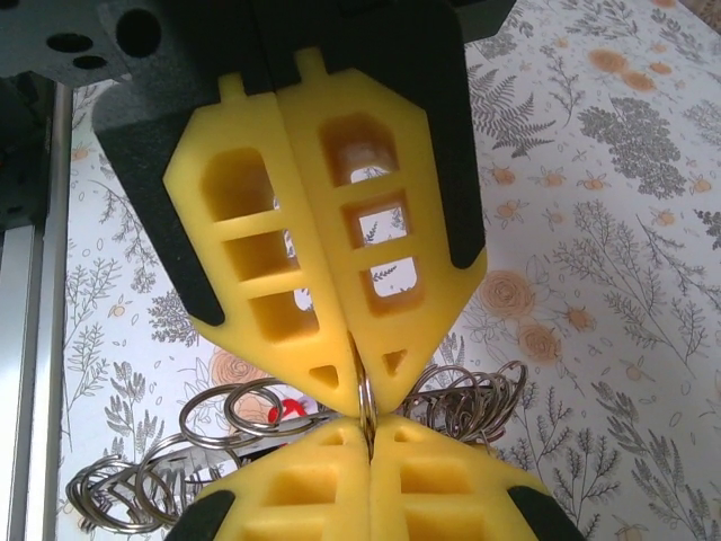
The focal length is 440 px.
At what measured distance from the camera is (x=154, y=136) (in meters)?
0.062

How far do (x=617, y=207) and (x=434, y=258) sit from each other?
1.189 ft

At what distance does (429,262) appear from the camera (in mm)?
72

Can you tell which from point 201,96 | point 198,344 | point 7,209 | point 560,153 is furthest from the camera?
point 560,153

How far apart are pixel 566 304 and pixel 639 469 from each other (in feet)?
0.370

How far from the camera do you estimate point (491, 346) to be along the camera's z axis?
303mm

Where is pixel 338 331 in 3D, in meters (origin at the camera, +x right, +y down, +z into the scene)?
(-0.004, 0.011, 0.077)

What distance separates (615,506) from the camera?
0.834ft

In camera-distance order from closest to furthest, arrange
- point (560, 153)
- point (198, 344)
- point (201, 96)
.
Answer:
1. point (201, 96)
2. point (198, 344)
3. point (560, 153)

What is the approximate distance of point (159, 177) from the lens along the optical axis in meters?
0.065

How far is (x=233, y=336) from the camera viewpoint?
3.00 inches

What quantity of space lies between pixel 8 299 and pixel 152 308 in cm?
10.7

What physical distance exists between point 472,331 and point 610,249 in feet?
0.453

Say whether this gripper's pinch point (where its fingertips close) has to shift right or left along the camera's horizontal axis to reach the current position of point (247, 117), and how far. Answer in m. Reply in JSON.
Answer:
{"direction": "left", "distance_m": 0.018}

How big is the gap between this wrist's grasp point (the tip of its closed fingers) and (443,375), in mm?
208

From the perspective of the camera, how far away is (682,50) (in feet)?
1.596

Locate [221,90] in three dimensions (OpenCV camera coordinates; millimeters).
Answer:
(-20, -25, 60)

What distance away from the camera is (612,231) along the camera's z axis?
356 mm

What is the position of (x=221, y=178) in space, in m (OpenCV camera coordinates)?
(-0.022, -0.014, 0.069)

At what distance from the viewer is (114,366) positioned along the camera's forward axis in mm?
290

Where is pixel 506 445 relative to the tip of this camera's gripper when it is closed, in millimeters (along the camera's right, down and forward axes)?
(87, 73, 177)

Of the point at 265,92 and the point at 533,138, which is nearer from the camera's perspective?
the point at 265,92

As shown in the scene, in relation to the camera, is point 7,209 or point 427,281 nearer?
point 427,281

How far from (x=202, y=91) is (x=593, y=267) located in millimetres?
342

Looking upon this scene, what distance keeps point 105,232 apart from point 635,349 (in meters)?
0.405

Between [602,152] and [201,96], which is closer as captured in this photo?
[201,96]

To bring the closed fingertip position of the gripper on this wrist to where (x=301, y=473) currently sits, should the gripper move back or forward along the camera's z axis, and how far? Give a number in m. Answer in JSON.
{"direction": "back", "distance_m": 0.023}
